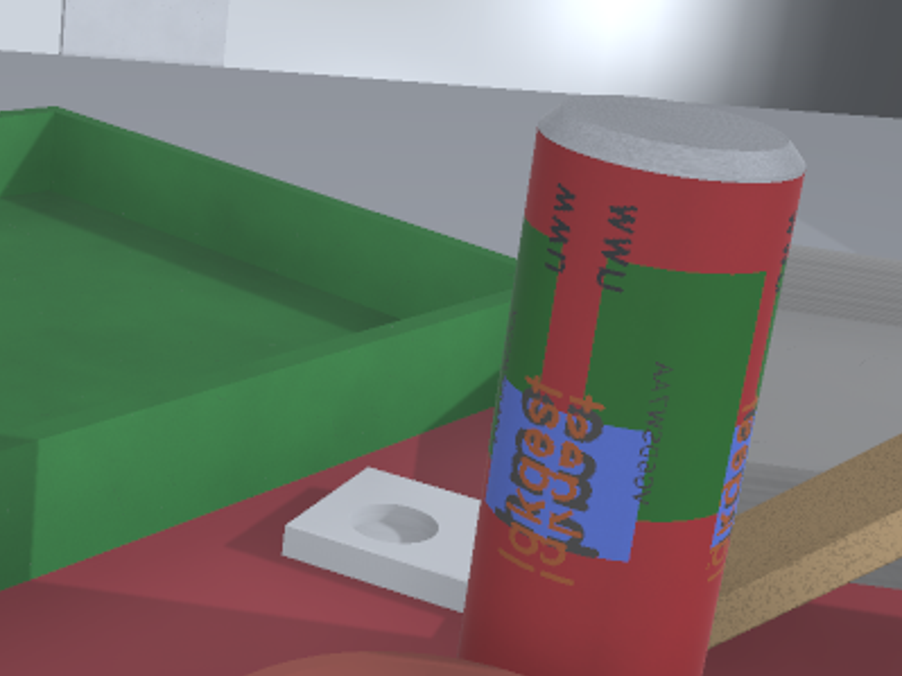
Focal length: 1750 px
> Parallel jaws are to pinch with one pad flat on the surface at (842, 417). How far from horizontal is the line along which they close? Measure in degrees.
90
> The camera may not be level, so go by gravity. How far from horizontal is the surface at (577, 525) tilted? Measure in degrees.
90
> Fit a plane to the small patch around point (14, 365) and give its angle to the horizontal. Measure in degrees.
0
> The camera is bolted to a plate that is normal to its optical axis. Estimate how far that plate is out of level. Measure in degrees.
71
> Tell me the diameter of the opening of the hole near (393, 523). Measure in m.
0.02
